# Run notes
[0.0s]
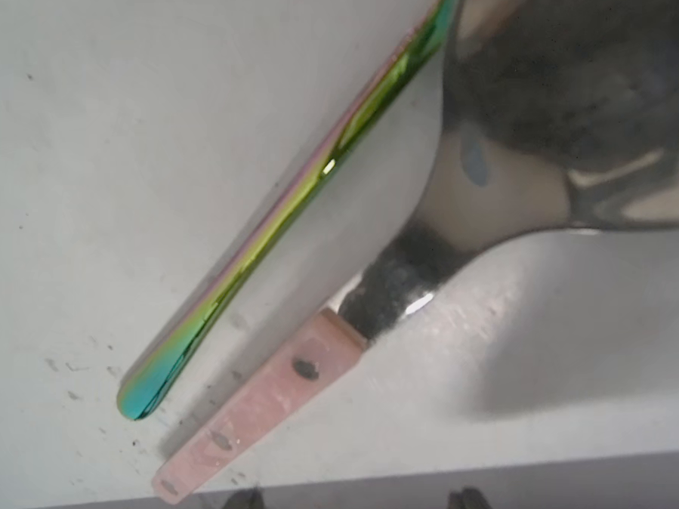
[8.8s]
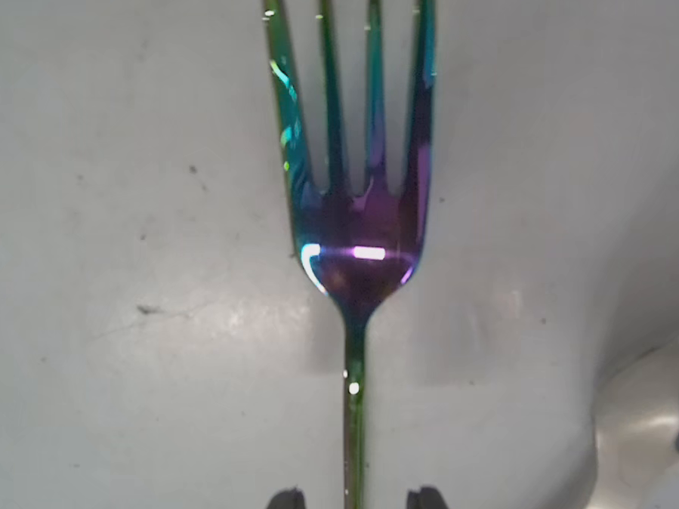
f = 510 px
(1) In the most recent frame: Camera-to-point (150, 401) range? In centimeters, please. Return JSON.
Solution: {"result_cm": 12.1}
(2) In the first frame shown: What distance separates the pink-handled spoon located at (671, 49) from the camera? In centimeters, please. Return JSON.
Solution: {"result_cm": 5.6}
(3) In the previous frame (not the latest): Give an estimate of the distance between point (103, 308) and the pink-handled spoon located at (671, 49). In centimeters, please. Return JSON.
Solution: {"result_cm": 14.2}
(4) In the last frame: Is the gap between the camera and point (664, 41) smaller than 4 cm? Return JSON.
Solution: {"result": false}
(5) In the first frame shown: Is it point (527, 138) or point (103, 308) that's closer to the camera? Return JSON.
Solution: {"result": "point (527, 138)"}
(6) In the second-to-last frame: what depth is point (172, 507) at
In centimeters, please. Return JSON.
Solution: {"result_cm": 19.7}
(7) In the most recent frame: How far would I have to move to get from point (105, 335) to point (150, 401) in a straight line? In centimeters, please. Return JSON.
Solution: {"result_cm": 1.9}
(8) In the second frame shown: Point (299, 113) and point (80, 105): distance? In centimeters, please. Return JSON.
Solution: {"result_cm": 3.8}
